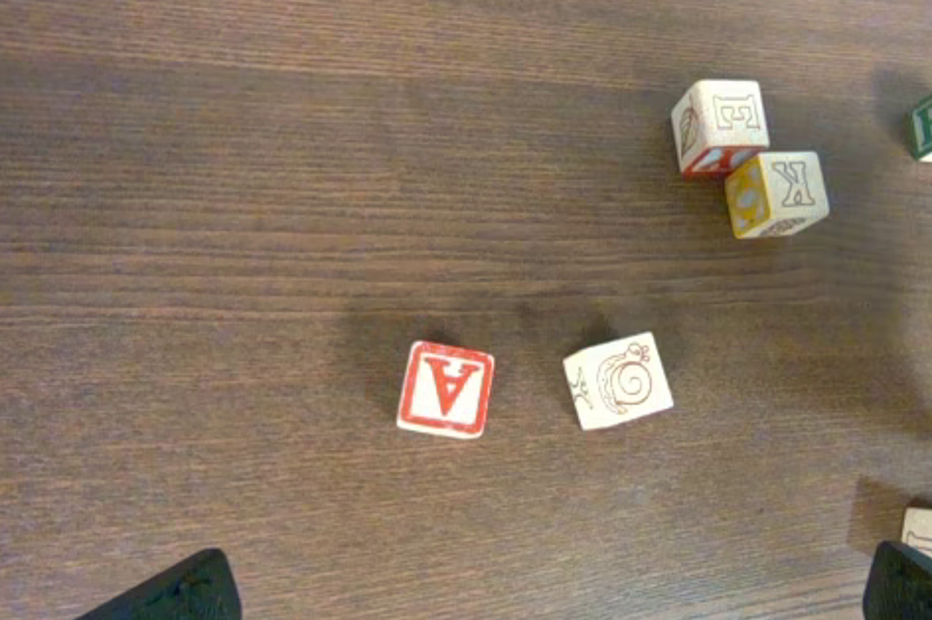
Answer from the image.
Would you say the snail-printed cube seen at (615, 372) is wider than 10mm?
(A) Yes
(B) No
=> (A)
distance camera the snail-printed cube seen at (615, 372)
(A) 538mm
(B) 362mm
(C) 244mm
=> (C)
